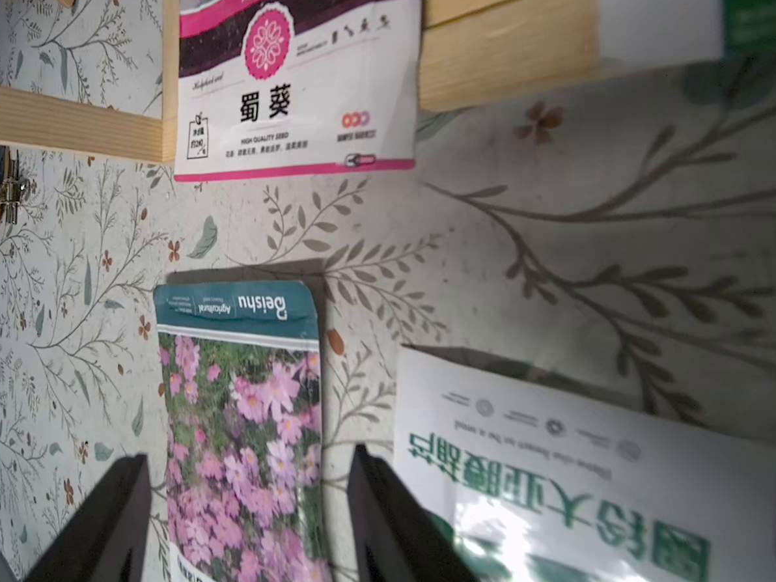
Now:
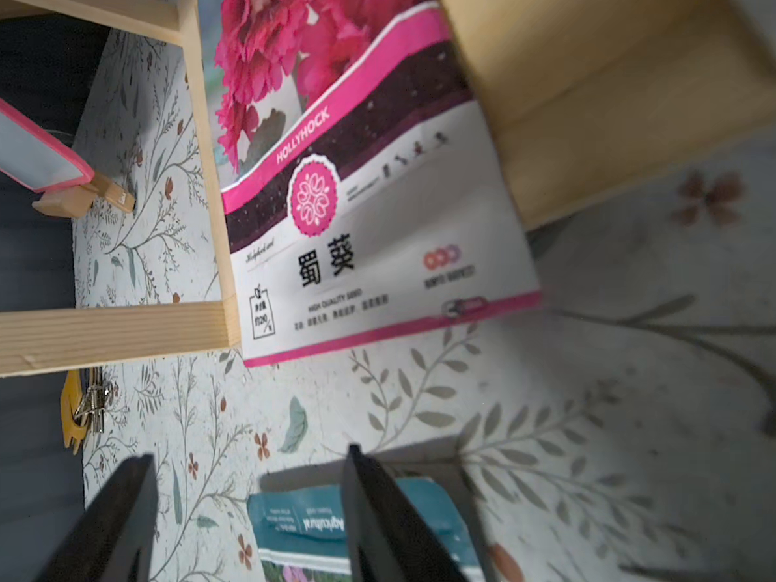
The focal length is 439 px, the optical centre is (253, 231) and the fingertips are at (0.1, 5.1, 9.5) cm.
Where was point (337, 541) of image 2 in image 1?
[222, 321]
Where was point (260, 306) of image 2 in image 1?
[198, 131]
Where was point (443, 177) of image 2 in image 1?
[375, 55]
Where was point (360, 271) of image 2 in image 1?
[291, 118]
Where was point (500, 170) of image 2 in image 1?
[417, 61]
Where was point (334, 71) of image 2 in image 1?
out of view
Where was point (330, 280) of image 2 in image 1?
[265, 121]
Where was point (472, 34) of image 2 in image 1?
out of view
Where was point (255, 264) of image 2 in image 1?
[201, 93]
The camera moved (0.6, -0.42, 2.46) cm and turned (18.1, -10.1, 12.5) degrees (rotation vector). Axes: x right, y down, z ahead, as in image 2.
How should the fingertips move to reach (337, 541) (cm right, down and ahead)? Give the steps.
Match in image 1: (222, 321)
Lens distortion: small, but non-square pixels can throw off triangulation
Depth ≈ 15.3 cm
Right of the camera ≈ 3.0 cm
Down from the camera ≈ 10.1 cm
Offset = (right, down, depth) - fingertips = (3.0, 10.1, 15.3) - (0.1, 5.1, 9.5) = (2.9, 5.0, 5.8) cm
Between the fingers? no
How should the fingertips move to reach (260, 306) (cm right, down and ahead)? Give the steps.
Match in image 1: (198, 131)
Lens distortion: small, but non-square pixels can throw off triangulation
Depth ≈ 16.8 cm
Right of the camera ≈ 0.3 cm
Down from the camera ≈ 2.7 cm
Offset = (right, down, depth) - fingertips = (0.3, 2.7, 16.8) - (0.1, 5.1, 9.5) = (0.2, -2.4, 7.3) cm
Between the fingers? no
